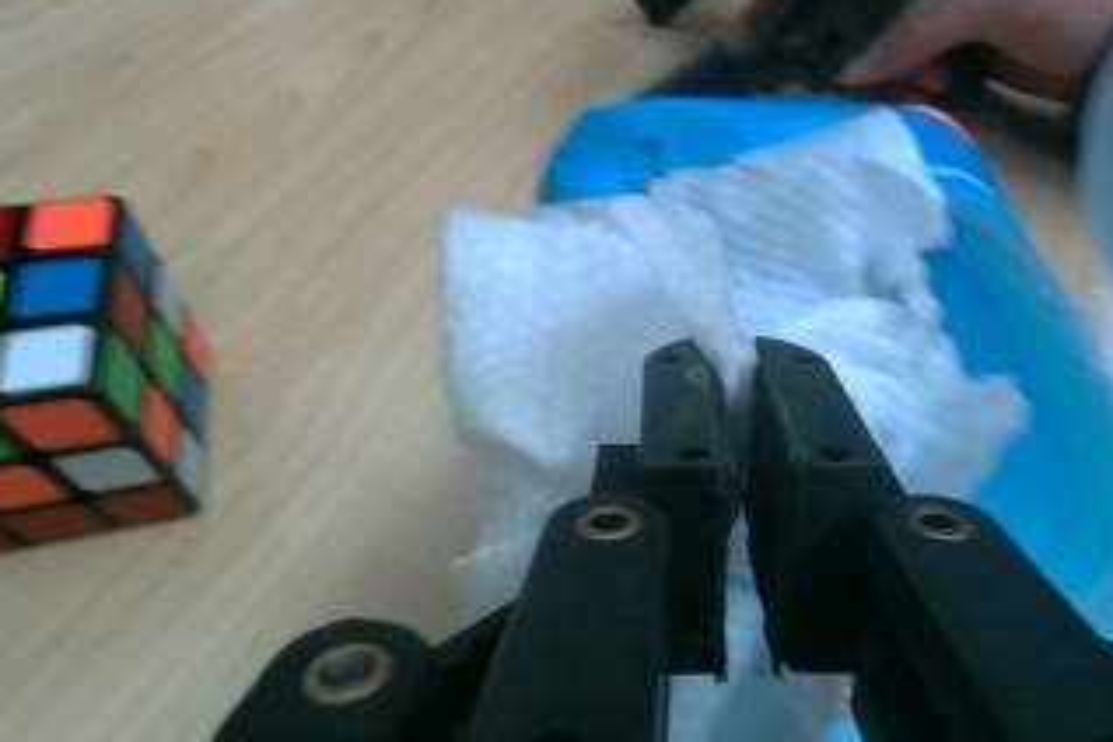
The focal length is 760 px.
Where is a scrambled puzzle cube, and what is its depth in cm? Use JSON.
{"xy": [61, 358], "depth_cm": 14.7}
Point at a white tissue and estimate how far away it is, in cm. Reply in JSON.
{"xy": [768, 246], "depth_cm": 15.2}
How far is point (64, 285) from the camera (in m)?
0.157
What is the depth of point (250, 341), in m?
0.221
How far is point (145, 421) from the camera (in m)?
0.163
